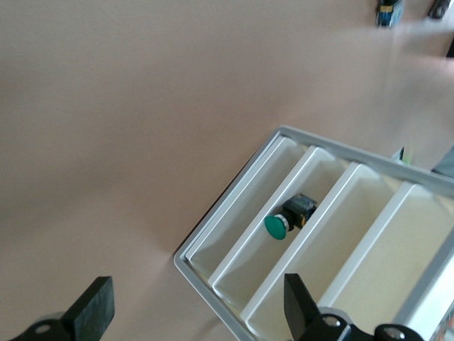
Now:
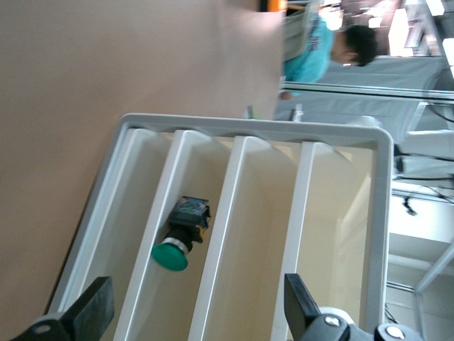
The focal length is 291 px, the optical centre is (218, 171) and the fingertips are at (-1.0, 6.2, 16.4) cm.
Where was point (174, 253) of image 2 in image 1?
[279, 226]
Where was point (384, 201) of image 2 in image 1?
[447, 253]
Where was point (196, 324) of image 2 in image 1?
[268, 280]
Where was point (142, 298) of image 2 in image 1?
[246, 248]
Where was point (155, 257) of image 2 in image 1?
[266, 223]
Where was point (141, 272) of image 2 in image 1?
[251, 230]
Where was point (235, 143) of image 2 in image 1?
[349, 167]
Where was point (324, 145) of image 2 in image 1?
[424, 190]
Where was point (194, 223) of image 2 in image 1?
[300, 213]
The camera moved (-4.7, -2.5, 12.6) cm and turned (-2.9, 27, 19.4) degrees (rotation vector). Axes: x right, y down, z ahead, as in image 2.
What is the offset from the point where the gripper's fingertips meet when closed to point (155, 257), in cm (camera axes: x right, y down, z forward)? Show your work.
Match in image 1: (266, 223)
Lens distortion: small
Corrected for the turn = (266, 223) rotated by (2.9, -27, -19.4) degrees = (141, 213)
Shift in y = 213 - 257 = -44 px
Pixels from centre = 213 - 171 = 42 px
Depth = (focal length * move down - pixels from centre * move ahead) / shift = (291 * (-2.5) - 42 * 12.6) / (-44) = (-727.5 - 529.2) / (-44) = -1256.7 / (-44) = 28.6 cm
Right of the camera = (x - centre x) * depth / focal length = (155 - 218) * 28.6 / 291 = -6.2 cm
Down from the camera = (y - centre y) * depth / focal length = (257 - 171) * 28.6 / 291 = 8.5 cm
From the fingertips = (right, down, depth) - fingertips = (-6.2, 8.5, 28.6) - (-1.0, 6.2, 16.4) = (-5.2, 2.3, 12.2) cm
If I closed now, would that point be between the fingertips? no
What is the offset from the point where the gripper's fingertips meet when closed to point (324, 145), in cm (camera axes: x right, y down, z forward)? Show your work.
Match in image 1: (424, 190)
Lens distortion: small
Corrected for the turn = (424, 190) rotated by (2.9, -27, -19.4) degrees = (256, 136)
Shift in x = 256 - 324 = -68 px
Pixels from centre = 256 - 218 = 38 px
Depth = (focal length * move right - pixels from centre * move ahead) / shift = (291 * (-4.7) - 38 * 12.6) / (-68) = (-1367.7 - 478.8) / (-68) = -1846.5 / (-68) = 27.2 cm
Right of the camera = (x - centre x) * depth / focal length = (324 - 218) * 27.2 / 291 = 9.9 cm
Down from the camera = (y - centre y) * depth / focal length = (145 - 171) * 27.2 / 291 = -2.4 cm
From the fingertips = (right, down, depth) - fingertips = (9.9, -2.4, 27.2) - (-1.0, 6.2, 16.4) = (10.9, -8.6, 10.8) cm
If I closed now, would that point be between the fingertips? no
